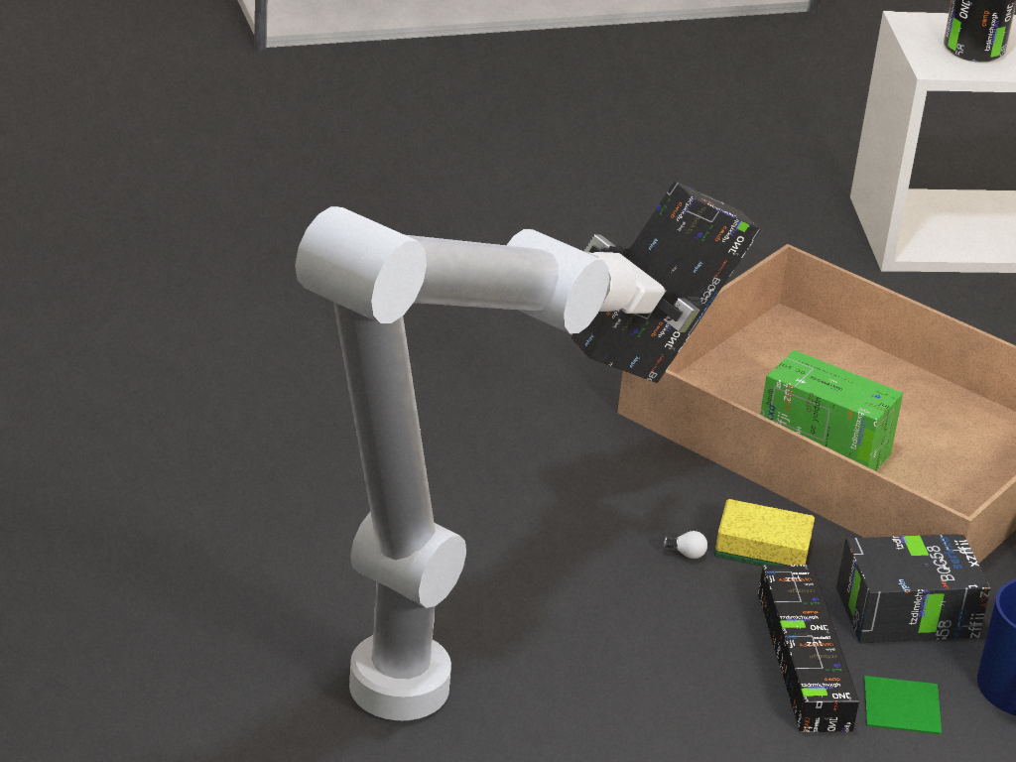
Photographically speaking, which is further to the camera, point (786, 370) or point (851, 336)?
point (851, 336)

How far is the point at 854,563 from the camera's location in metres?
2.294

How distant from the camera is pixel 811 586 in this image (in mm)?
2293

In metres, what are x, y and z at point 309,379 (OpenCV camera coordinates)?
(-0.204, -0.002, 2.572)

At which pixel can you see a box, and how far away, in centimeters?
[912, 588], 226.3 centimeters

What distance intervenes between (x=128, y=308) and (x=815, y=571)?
80.7 centimetres

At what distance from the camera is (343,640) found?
223.6 centimetres

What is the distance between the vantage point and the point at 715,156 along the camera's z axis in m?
3.033

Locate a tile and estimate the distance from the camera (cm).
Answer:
[902, 704], 221.8 cm

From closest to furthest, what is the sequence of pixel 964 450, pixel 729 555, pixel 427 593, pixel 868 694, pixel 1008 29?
pixel 427 593
pixel 868 694
pixel 729 555
pixel 964 450
pixel 1008 29

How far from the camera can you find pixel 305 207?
2.857m

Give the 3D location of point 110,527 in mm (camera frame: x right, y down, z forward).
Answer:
(-372, 137, 2344)

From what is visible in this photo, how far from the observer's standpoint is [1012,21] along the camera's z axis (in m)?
2.843

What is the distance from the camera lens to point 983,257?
2.856 metres

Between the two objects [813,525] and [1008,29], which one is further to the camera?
[1008,29]

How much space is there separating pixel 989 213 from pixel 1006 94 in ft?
1.132

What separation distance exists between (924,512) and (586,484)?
33.0 cm

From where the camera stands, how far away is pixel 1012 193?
2985 millimetres

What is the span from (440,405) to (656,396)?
0.221m
